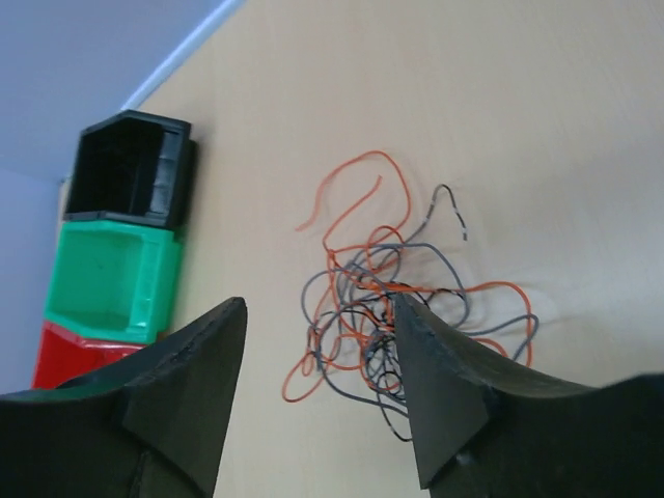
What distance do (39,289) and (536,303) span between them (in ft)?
2.804

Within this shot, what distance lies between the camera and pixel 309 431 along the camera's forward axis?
0.306m

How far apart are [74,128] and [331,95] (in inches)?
22.02

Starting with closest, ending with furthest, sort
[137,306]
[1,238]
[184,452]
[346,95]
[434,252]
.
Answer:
[184,452] < [434,252] < [346,95] < [137,306] < [1,238]

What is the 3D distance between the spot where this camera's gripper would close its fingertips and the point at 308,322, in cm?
18.0

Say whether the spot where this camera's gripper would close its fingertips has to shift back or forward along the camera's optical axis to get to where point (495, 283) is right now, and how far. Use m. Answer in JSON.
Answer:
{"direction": "forward", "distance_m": 0.087}

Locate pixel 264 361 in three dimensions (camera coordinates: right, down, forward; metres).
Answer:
(-0.060, 0.094, 0.350)

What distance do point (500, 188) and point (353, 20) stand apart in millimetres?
208

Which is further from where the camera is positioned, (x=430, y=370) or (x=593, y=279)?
(x=593, y=279)

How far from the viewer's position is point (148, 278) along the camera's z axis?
16.67 inches

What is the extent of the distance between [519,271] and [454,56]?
15.4cm

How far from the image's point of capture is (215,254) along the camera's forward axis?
42.2 cm

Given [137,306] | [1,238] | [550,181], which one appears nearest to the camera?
[550,181]

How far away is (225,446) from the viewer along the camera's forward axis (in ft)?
1.195

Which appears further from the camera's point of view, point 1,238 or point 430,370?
point 1,238

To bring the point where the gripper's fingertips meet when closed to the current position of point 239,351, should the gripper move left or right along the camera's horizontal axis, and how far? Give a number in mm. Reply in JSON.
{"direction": "left", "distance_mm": 26}

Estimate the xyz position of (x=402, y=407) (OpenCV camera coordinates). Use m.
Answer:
(0.043, 0.099, 0.261)

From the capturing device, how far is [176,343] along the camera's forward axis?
0.098 m

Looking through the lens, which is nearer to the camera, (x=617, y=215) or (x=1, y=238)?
(x=617, y=215)

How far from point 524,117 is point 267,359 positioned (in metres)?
0.263

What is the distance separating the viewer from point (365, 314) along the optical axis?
28.8cm

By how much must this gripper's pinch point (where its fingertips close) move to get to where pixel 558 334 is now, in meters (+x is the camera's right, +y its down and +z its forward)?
(0.122, 0.024, 0.062)

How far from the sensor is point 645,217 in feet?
0.640

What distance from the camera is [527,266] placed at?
0.742ft

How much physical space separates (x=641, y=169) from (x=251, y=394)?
0.316 m

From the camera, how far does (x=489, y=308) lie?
0.775 feet

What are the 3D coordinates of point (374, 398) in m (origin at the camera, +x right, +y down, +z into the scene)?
(0.027, 0.099, 0.275)
